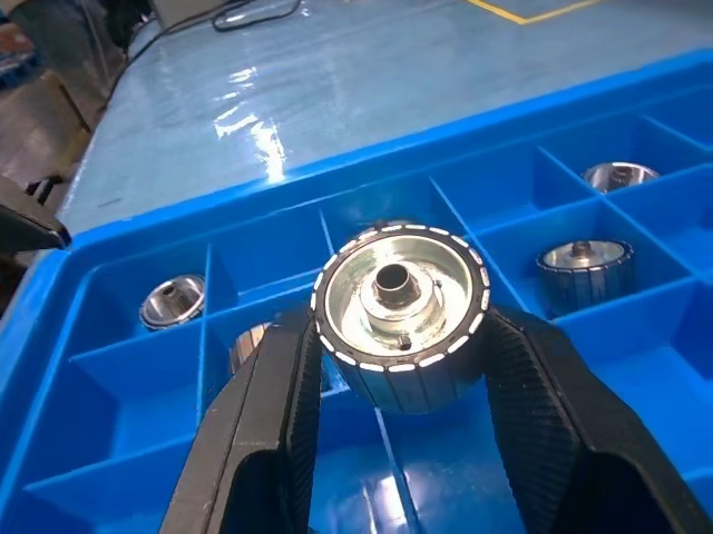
For a two-finger grasp, how wide is the metal roller near (x=401, y=313)?
1. 3.4 centimetres 2. 7.0 centimetres
Answer: 1
